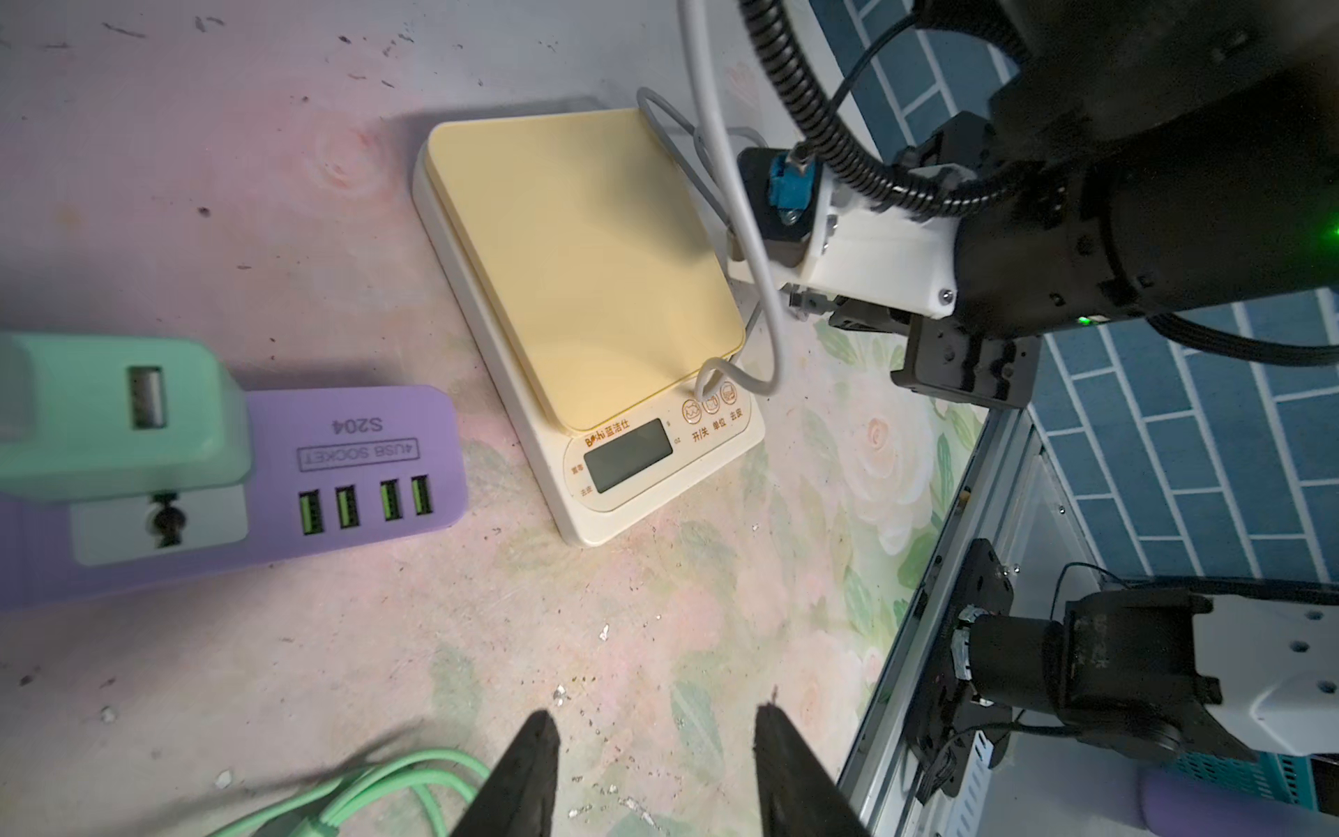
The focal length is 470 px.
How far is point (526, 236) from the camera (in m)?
0.191
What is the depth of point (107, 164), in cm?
15.0
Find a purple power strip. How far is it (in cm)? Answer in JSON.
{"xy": [332, 440], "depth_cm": 14.9}
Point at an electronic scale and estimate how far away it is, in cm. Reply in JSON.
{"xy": [555, 207], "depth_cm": 20.0}
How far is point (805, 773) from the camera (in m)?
0.072
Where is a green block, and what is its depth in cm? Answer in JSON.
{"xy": [123, 413], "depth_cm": 9.3}
